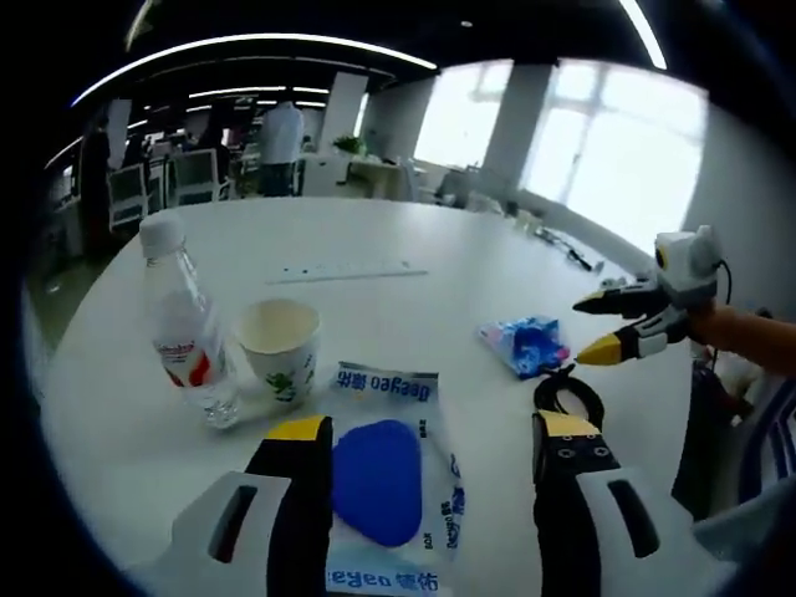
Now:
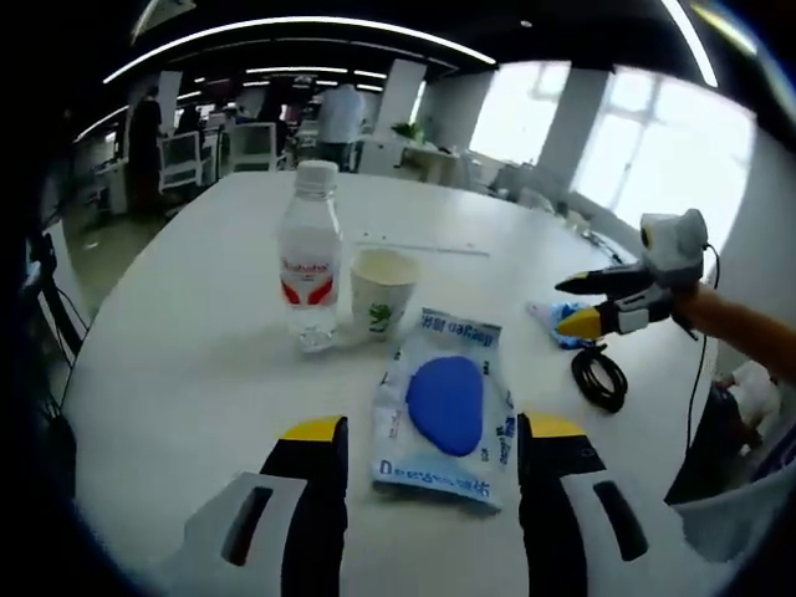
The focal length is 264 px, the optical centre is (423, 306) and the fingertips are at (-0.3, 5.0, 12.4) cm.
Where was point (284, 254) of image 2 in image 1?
[154, 332]
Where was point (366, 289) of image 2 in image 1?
[253, 358]
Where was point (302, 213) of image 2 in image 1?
[157, 282]
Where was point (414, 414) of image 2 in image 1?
[335, 503]
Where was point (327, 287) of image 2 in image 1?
[204, 365]
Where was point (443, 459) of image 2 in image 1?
[376, 553]
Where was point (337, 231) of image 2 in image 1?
[196, 301]
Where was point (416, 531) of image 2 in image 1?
out of view
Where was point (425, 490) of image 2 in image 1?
[354, 594]
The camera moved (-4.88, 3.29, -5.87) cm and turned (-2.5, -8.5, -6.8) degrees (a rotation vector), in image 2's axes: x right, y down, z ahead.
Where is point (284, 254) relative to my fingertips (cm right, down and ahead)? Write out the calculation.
Match in image 1: (154, 332)
Lens distortion: too large to triangulate
Depth ≈ 17.6 cm
Right of the camera ≈ -10.5 cm
Down from the camera ≈ -3.9 cm
From the fingertips = (right, down, depth) - fingertips = (-10.5, -3.9, 17.6) - (-0.3, 5.0, 12.4) = (-10.2, -8.9, 5.2) cm
If I closed now, would that point be between the fingertips? no
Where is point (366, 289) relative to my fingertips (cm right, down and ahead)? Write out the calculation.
Match in image 1: (253, 358)
Lens distortion: too large to triangulate
Depth ≈ 23.7 cm
Right of the camera = (x - centre x) × depth / focal length = (366 - 423) × 23.7 / 264 = -5.1 cm
Down from the camera = (y - centre y) × depth / focal length = (289 - 306) × 23.7 / 264 = -1.5 cm
From the fingertips = (right, down, depth) - fingertips = (-5.1, -1.5, 23.7) - (-0.3, 5.0, 12.4) = (-4.8, -6.5, 11.3) cm
If I closed now, would that point be between the fingertips? no
